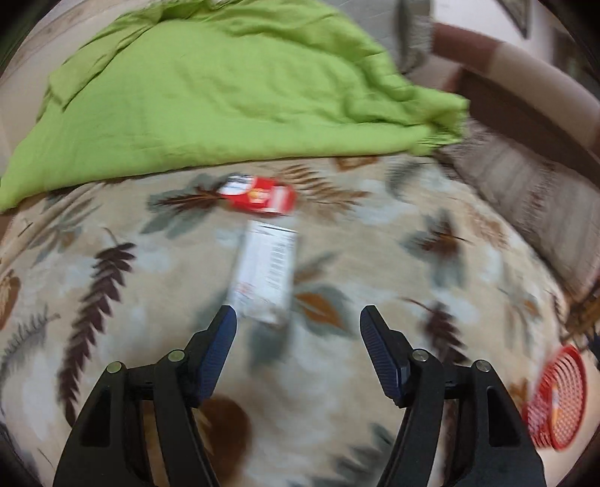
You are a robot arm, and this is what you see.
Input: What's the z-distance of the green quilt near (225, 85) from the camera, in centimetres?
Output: 35.0 cm, roughly.
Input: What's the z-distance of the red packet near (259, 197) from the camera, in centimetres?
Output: 28.7 cm, roughly.
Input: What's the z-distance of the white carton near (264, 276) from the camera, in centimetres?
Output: 22.2 cm, roughly.
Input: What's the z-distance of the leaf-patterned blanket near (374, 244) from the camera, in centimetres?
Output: 28.7 cm, roughly.
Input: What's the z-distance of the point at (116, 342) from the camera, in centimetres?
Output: 15.6 cm, roughly.
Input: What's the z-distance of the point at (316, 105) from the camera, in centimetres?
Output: 44.2 cm, roughly.
